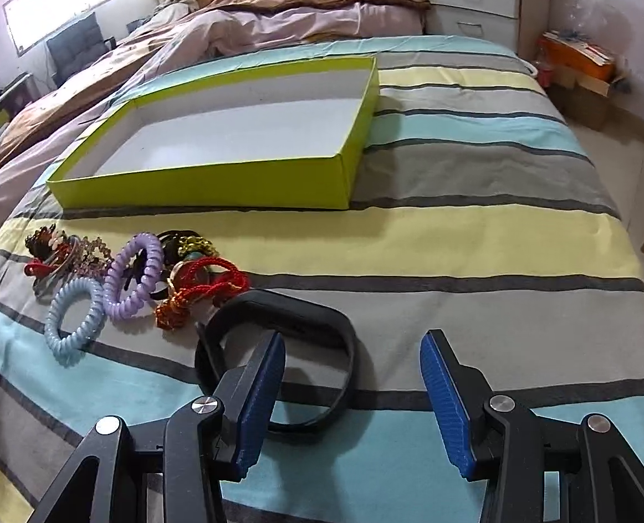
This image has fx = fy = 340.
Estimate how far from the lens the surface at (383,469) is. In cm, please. about 9.8 cm
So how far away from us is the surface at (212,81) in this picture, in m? about 0.286 m
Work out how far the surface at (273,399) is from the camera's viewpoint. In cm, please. about 9.9 cm
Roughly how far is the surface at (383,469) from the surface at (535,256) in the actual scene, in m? about 0.113 m
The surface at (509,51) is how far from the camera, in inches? about 12.0 in
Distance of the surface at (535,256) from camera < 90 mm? no
